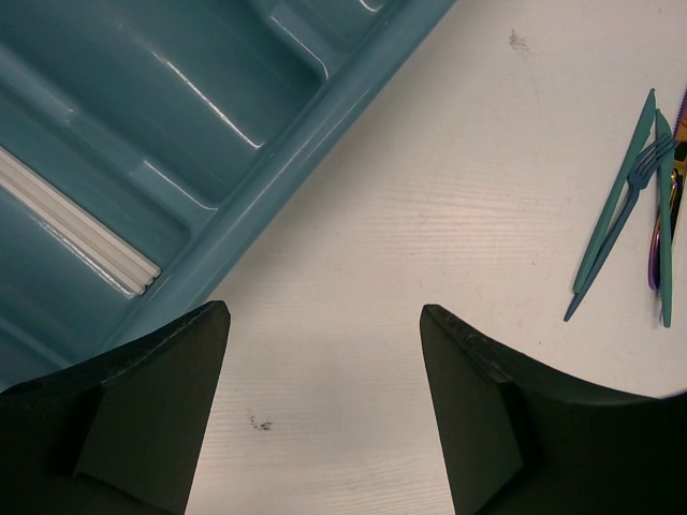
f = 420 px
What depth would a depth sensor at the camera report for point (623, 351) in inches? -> It's roughly 14.4 in from the lens.
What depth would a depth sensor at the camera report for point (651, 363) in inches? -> It's roughly 14.6 in from the lens.
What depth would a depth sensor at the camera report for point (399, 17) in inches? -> It's roughly 8.5 in from the lens.
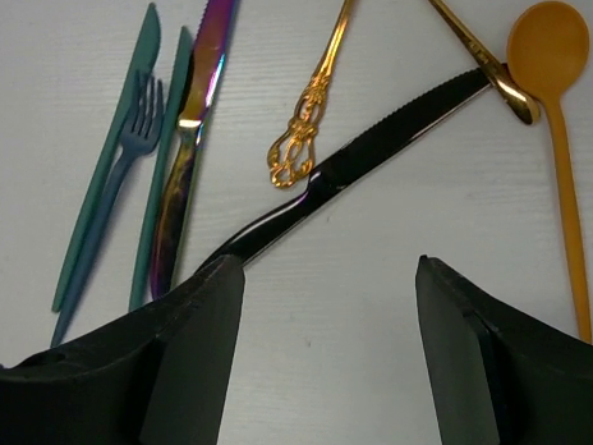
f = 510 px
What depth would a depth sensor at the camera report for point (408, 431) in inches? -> It's roughly 10.5 in from the lens.
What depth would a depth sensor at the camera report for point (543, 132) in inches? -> It's roughly 9.5 in from the lens.
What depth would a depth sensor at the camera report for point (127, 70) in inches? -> It's roughly 11.5 in from the lens.
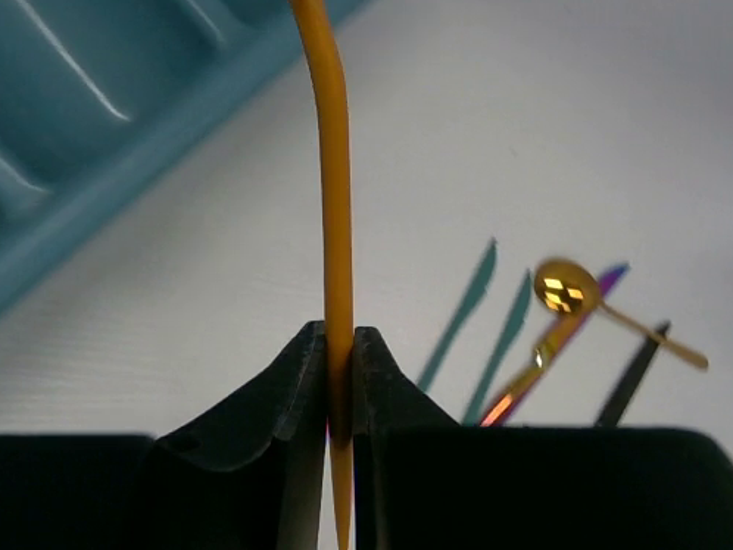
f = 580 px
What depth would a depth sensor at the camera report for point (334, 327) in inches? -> It's roughly 4.9 in from the lens.
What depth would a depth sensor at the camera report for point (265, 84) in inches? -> It's roughly 9.6 in from the lens.
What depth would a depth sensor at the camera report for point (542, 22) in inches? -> It's roughly 17.1 in from the lens.
